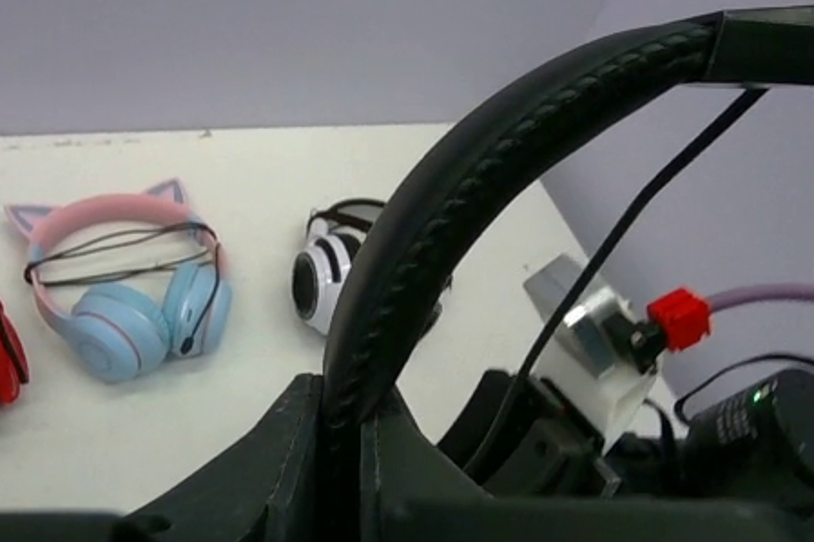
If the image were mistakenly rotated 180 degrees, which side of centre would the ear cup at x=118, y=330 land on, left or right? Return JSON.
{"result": "right"}
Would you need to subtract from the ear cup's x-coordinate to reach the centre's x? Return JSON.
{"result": "no"}
